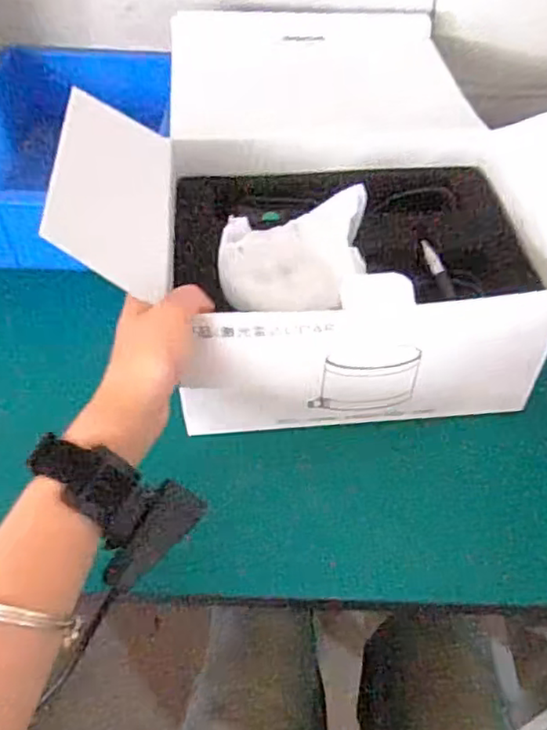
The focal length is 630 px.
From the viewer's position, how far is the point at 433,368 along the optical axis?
0.442 meters

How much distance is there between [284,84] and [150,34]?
22.4cm

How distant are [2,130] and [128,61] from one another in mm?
167

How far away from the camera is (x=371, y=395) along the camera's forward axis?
457 millimetres

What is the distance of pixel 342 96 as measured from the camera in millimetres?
614

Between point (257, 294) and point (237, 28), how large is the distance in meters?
0.367

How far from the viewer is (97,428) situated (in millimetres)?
340

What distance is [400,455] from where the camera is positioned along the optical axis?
2.121ft

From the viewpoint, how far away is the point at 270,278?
443 millimetres

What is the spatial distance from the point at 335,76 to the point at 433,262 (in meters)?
0.253

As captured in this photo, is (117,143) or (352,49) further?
(352,49)

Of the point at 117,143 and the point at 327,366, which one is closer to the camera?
the point at 327,366

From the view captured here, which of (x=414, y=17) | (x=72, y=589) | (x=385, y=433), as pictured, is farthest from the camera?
(x=414, y=17)

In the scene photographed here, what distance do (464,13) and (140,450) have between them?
0.604 meters

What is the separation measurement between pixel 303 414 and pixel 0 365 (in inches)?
21.38

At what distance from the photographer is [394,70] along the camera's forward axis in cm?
63.6

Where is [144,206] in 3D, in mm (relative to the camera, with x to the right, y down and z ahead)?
(-88, -106, 452)

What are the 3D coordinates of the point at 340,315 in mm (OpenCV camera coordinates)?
(42, -29, 397)

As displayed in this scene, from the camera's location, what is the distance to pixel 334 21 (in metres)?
0.690

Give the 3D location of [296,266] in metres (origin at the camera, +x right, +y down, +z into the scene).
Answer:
(0.017, -0.065, 0.444)

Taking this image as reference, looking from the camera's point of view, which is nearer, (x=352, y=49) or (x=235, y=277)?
(x=235, y=277)

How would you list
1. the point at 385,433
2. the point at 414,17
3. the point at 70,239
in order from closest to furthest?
1. the point at 70,239
2. the point at 385,433
3. the point at 414,17

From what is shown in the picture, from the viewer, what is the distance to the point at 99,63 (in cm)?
73.5
